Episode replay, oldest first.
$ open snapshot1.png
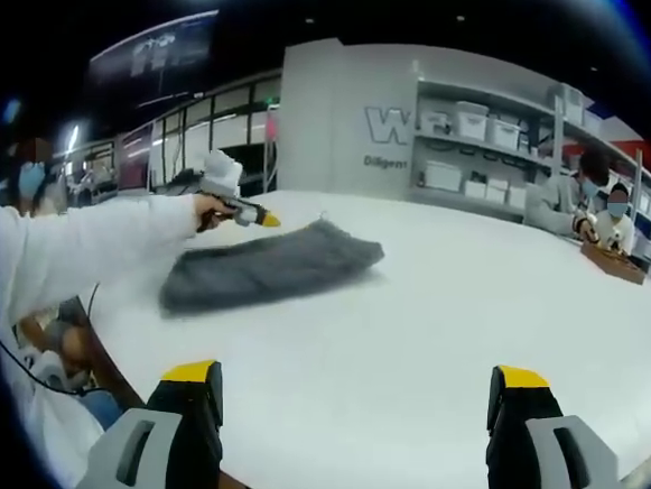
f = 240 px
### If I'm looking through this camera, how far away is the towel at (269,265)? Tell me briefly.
It's roughly 0.394 m from the lens.

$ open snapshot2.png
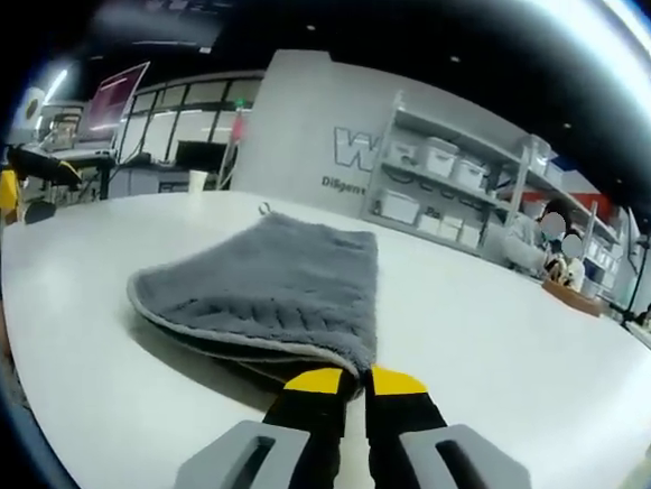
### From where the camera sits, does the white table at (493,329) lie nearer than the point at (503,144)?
yep

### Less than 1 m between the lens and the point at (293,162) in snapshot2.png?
nope

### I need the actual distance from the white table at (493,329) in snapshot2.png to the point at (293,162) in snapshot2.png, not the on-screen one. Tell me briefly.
My estimate is 2.743 m.

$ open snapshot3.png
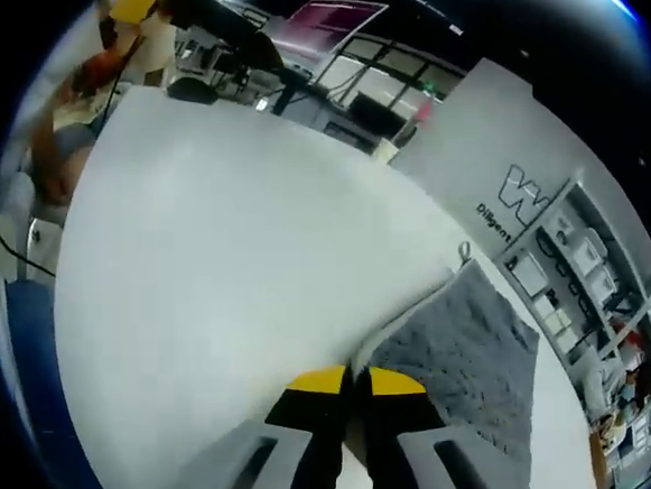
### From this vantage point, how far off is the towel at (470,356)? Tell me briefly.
0.167 m.

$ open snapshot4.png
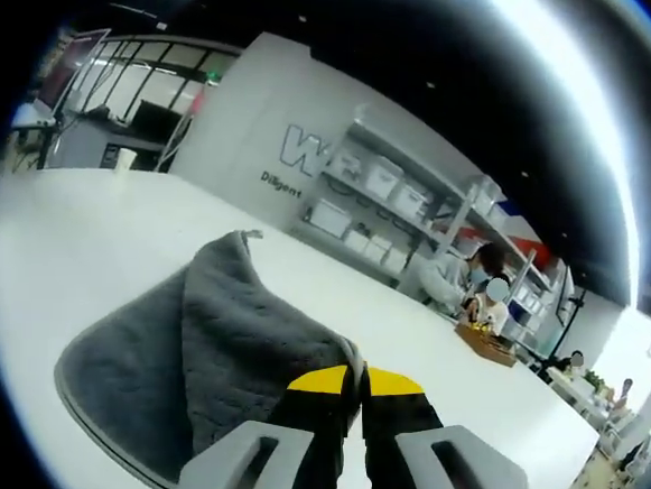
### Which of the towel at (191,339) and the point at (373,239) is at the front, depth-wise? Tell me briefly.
The towel at (191,339), by the look of it.

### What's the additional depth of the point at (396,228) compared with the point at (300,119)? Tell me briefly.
About 0.408 m further away.

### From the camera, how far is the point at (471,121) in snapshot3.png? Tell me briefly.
I'd say 2.024 m.

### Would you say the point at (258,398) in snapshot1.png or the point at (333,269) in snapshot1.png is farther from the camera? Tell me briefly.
The point at (333,269) in snapshot1.png lies farther out.

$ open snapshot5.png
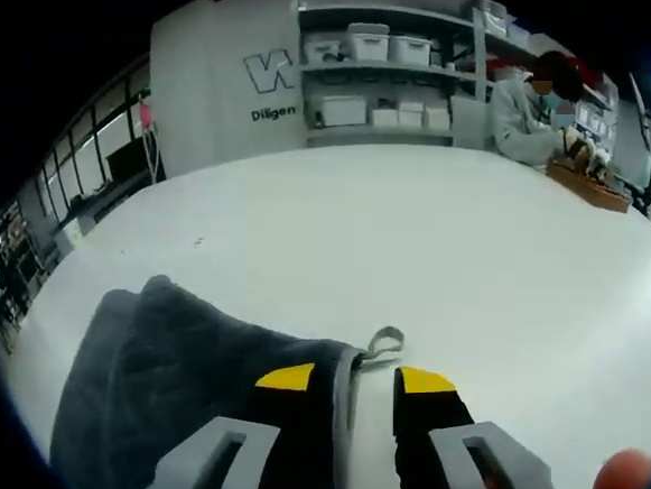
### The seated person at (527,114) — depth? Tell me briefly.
Depth: 0.601 m.

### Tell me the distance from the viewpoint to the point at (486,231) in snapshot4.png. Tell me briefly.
2.656 m or so.

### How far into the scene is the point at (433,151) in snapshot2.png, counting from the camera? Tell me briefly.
That's 1.897 m.

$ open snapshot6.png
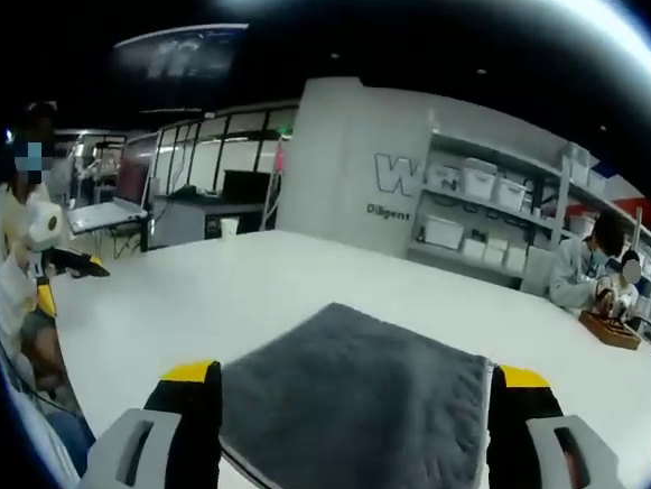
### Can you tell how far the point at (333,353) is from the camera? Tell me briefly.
Around 0.329 m.

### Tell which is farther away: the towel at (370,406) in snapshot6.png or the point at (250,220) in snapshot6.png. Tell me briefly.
The point at (250,220) in snapshot6.png is more distant.

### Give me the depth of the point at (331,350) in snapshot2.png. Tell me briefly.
I'd say 0.110 m.

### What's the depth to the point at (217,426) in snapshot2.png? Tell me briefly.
About 0.086 m.

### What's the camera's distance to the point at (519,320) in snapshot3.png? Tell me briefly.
The camera is 0.282 m from the point at (519,320) in snapshot3.png.

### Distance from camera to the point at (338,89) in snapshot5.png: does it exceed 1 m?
yep

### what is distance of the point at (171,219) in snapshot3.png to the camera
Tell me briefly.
Looks like 0.128 m.

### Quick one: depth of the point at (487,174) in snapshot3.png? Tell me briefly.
I'd say 2.086 m.

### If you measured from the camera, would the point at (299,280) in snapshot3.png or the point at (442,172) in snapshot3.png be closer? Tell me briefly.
The closer one is the point at (299,280) in snapshot3.png.

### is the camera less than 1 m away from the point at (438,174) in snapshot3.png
nope

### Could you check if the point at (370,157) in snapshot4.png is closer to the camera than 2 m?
nope

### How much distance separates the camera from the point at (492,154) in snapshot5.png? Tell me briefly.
It's about 0.735 m away.

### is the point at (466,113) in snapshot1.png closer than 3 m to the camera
yep

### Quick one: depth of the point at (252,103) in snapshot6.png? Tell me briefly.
Around 3.539 m.

